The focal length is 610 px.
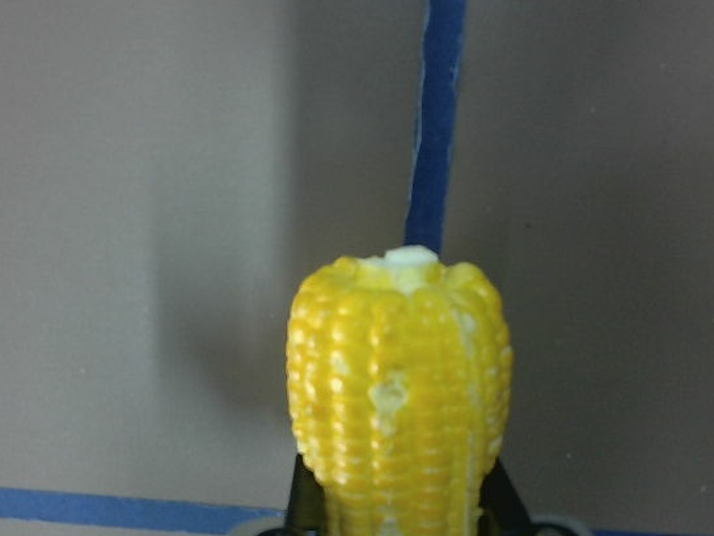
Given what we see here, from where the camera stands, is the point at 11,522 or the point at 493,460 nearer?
the point at 493,460

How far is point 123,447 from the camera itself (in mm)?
175

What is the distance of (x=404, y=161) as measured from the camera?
16.0 centimetres

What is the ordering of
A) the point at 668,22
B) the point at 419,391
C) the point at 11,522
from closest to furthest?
the point at 419,391, the point at 668,22, the point at 11,522

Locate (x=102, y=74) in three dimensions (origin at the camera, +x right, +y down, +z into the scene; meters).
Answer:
(-0.066, -0.050, 0.156)

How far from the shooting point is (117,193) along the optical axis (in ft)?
0.531

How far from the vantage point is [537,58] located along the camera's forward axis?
0.155m

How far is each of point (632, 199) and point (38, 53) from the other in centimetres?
15.9

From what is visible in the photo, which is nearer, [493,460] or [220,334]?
[493,460]

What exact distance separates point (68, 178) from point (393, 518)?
0.119 meters

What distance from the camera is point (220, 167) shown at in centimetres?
16.0

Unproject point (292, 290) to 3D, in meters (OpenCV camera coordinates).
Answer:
(-0.018, 0.006, 0.166)

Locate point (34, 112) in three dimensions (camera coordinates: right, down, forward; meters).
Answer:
(-0.084, -0.041, 0.158)

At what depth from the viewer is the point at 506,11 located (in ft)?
0.503

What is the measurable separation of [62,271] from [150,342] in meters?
0.031

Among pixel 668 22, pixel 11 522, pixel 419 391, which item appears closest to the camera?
pixel 419 391

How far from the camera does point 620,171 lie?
0.526 ft

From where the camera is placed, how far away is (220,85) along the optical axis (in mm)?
157

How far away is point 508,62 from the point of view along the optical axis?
0.510ft

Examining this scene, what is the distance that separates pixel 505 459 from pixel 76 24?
0.165m

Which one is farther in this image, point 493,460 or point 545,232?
point 545,232

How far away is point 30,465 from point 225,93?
121 mm

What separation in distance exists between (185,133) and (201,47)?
0.072ft
